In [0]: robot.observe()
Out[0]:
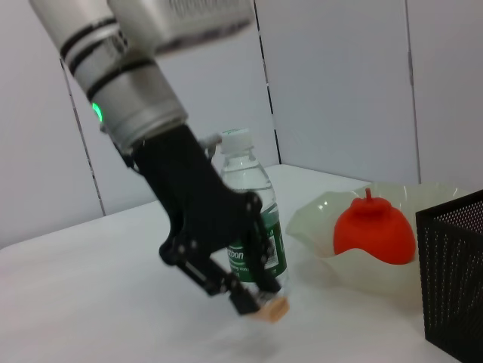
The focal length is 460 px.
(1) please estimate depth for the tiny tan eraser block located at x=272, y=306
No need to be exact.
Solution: roughly 14 in
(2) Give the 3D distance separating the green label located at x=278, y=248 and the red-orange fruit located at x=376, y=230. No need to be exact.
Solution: roughly 4 in
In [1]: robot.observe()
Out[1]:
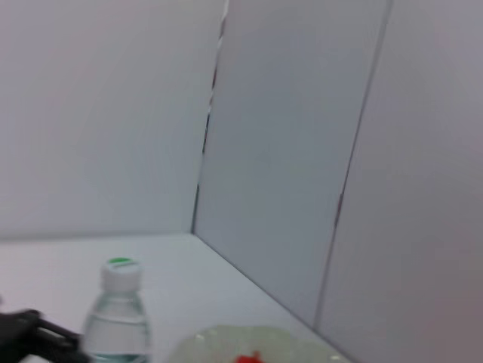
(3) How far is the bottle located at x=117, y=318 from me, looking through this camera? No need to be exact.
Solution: roughly 15 in
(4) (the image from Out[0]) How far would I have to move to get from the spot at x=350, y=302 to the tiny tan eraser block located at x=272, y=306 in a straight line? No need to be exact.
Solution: roughly 4 in
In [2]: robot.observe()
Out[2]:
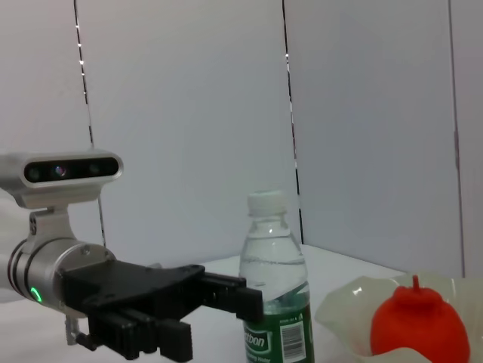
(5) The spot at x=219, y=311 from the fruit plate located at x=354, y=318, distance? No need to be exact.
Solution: roughly 8 in
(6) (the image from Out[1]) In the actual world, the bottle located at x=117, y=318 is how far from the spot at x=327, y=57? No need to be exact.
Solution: roughly 18 in
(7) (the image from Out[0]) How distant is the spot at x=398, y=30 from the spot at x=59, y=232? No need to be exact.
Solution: roughly 26 in
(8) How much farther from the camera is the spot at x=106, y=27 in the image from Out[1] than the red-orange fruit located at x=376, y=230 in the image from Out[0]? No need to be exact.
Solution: 12 in
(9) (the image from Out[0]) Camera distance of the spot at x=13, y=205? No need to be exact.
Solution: roughly 32 in
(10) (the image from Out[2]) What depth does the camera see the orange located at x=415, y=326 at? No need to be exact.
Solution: roughly 16 in
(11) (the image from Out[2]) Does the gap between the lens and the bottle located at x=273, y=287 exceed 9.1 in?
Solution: yes
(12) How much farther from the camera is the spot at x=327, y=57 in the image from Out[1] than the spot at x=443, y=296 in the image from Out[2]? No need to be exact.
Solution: 6 in
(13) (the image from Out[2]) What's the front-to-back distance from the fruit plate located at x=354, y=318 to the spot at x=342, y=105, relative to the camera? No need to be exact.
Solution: roughly 13 in
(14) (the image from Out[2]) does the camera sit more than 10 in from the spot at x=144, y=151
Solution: yes
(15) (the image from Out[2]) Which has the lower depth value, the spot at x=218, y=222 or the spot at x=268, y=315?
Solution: the spot at x=268, y=315
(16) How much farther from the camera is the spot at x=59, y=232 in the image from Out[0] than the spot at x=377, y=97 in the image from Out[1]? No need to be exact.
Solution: 10 in
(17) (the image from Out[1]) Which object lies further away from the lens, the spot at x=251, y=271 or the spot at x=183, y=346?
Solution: the spot at x=251, y=271
